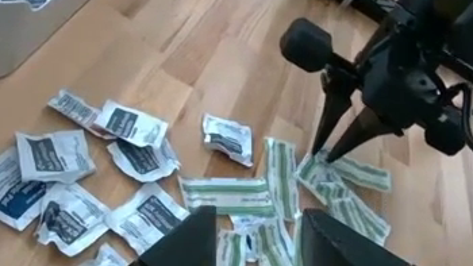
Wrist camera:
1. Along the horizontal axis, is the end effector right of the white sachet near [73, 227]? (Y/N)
Y
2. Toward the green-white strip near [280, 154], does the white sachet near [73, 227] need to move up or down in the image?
up
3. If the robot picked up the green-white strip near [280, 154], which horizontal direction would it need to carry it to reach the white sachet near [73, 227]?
left
